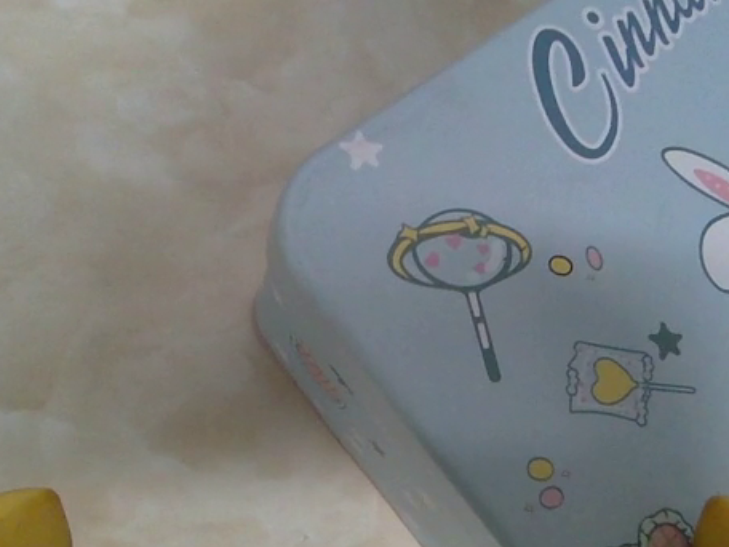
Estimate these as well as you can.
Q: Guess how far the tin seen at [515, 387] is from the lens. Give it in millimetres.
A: 93 millimeters
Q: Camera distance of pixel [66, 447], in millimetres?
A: 141 millimeters
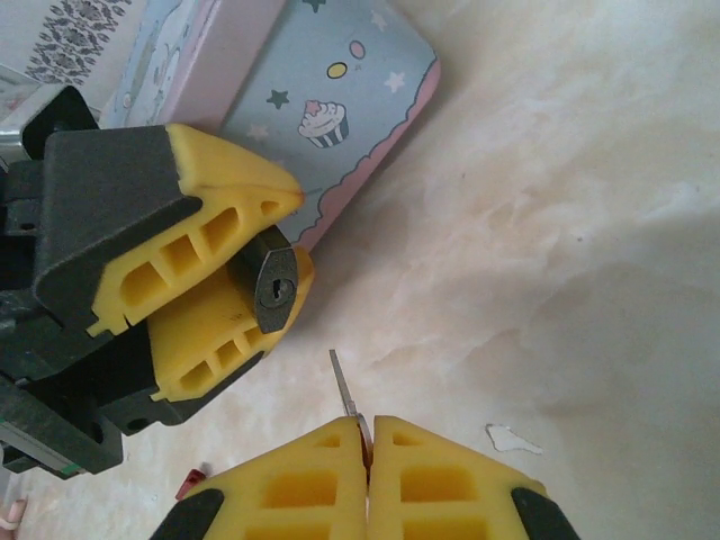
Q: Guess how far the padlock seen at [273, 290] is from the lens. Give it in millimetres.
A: 135 millimeters
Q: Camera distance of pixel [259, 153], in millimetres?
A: 157 millimeters
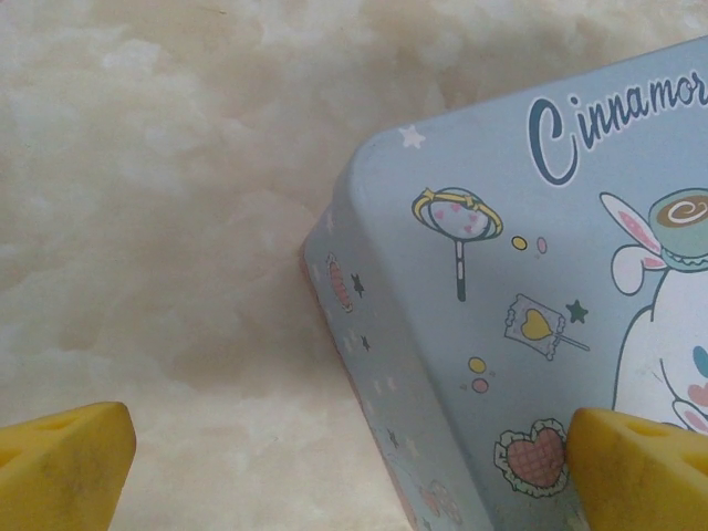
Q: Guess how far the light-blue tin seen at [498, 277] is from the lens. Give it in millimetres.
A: 99 millimeters
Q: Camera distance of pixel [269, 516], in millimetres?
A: 143 millimeters
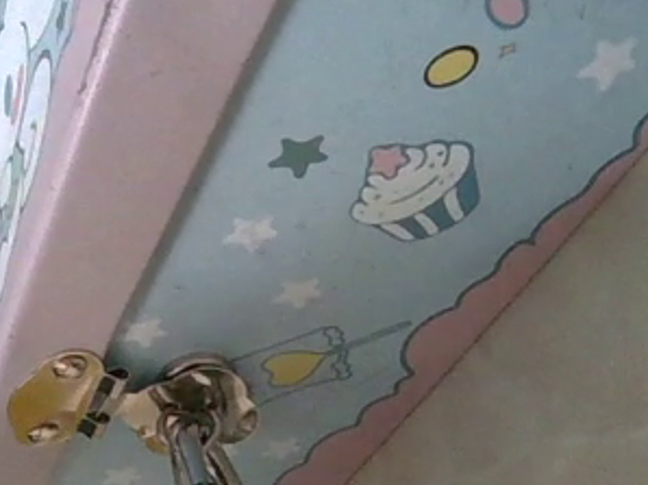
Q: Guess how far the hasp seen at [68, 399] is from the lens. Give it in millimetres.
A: 120 millimeters
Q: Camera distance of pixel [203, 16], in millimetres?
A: 85 millimeters
